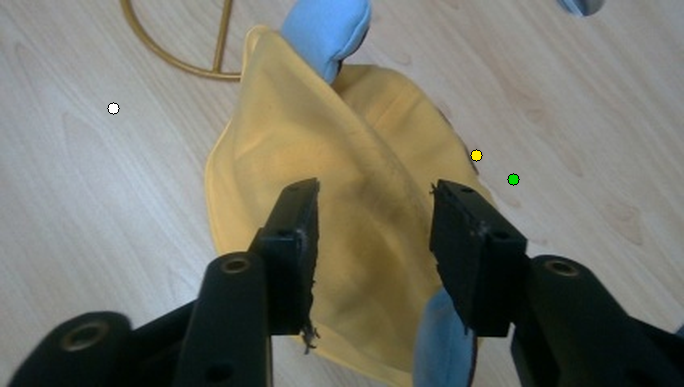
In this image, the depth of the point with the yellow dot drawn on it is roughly 0.26 meters.
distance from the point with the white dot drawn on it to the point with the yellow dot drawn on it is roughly 0.26 meters
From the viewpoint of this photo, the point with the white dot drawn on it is 0.24 meters away.
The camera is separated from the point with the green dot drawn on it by 0.26 meters.
